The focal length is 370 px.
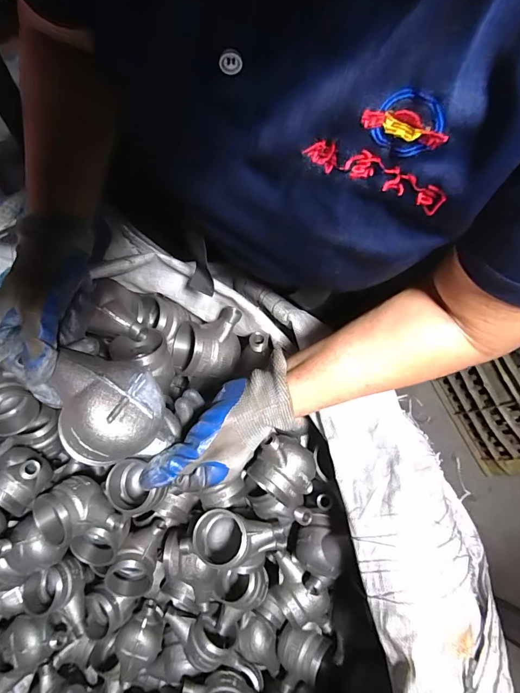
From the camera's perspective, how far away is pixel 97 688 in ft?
2.143

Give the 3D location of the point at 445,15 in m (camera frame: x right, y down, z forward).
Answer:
(0.059, -0.108, 0.134)

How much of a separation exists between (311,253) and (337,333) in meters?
0.096

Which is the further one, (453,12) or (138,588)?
(138,588)

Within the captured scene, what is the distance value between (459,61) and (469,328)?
0.193 m

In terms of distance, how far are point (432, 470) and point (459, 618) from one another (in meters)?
0.152

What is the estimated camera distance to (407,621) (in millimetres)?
409

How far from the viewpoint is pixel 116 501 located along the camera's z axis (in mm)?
536

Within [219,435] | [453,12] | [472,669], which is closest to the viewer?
[453,12]

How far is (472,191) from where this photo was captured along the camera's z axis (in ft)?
0.572

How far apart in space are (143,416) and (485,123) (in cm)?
26.8

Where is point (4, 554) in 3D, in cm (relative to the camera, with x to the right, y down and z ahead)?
(-36.0, 29.2, 47.9)

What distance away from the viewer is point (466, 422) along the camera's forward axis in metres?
1.071

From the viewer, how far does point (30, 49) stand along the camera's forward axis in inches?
11.35

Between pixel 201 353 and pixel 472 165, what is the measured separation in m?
0.378

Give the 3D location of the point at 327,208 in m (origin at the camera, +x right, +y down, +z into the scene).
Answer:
(0.036, -0.078, 0.220)

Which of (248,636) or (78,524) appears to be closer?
(78,524)

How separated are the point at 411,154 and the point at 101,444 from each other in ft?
0.893

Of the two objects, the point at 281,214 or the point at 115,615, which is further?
the point at 115,615

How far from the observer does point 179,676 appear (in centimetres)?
62.5

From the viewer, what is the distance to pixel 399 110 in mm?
163

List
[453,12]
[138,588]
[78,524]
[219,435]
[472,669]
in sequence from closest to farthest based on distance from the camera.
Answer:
[453,12] → [219,435] → [472,669] → [78,524] → [138,588]

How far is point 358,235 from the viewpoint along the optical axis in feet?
0.753
